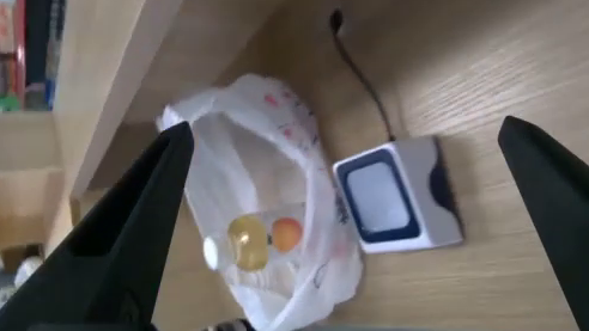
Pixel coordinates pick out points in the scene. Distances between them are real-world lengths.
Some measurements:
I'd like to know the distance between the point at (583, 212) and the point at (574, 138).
It comes to 255 millimetres.
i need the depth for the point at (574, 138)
284 millimetres.
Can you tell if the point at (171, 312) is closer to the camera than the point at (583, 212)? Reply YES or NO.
NO.
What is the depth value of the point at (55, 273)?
Depth: 74 millimetres.
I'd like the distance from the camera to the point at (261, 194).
Depth: 611 millimetres.
